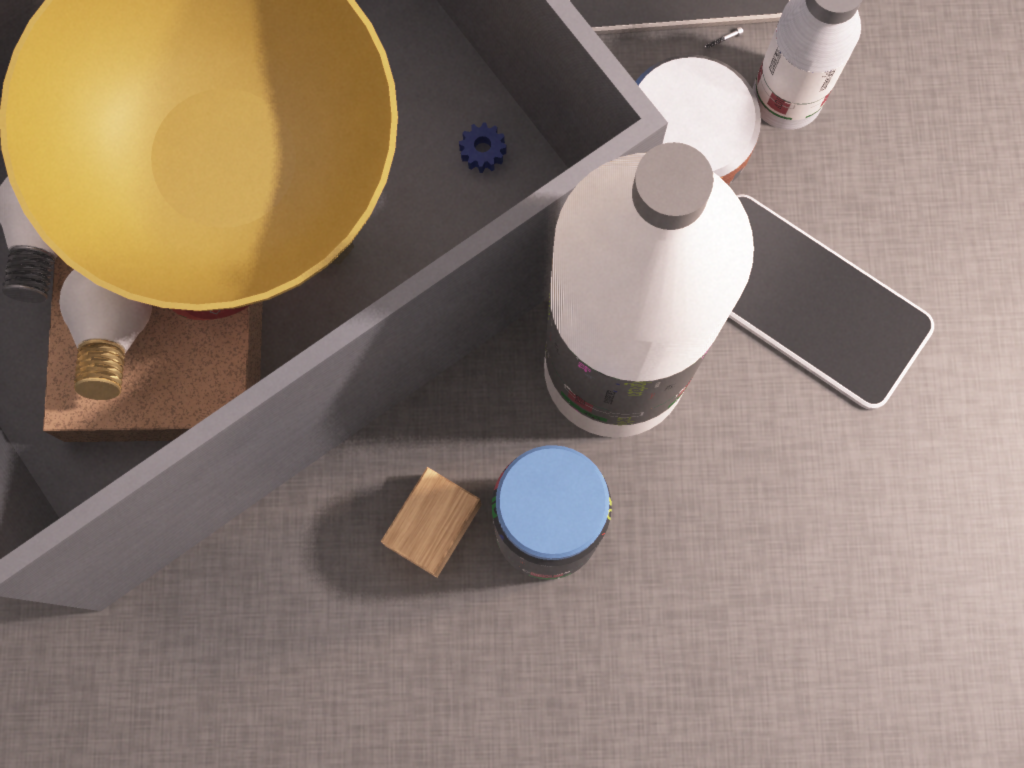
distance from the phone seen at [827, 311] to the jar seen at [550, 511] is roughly 9.9 inches
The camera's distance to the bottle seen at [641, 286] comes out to 21.0 inches.
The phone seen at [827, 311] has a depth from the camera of 31.2 inches.
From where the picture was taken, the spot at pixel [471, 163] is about 31.9 inches away.
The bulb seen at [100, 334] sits 28.0 inches from the camera.
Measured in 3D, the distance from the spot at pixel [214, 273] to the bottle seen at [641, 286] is 10.0 inches.
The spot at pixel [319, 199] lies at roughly 27.1 inches from the camera.
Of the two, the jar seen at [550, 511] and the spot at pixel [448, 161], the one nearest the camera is the jar seen at [550, 511].
